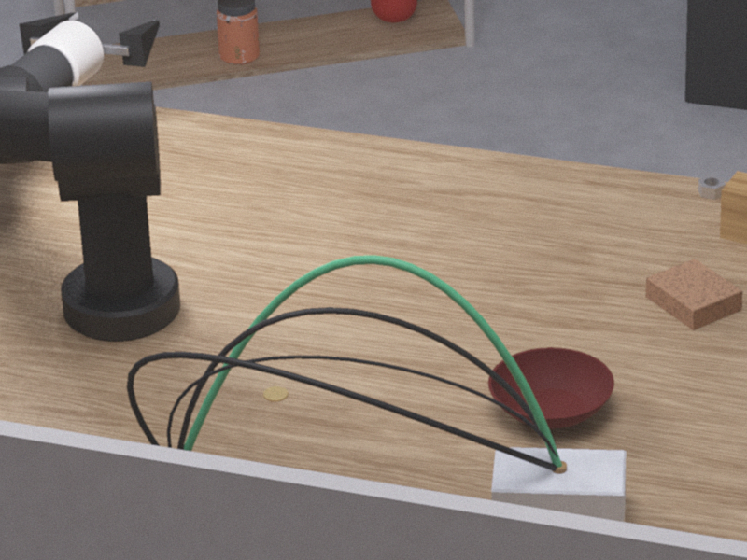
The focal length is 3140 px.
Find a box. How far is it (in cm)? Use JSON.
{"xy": [694, 294], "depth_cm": 310.3}
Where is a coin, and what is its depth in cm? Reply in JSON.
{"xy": [275, 394], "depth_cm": 301.9}
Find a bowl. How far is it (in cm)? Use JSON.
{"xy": [557, 385], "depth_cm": 301.0}
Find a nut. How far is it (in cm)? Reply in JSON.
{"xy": [711, 187], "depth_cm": 329.7}
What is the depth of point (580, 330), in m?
3.099
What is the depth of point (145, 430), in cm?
282.6
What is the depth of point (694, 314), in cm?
308.1
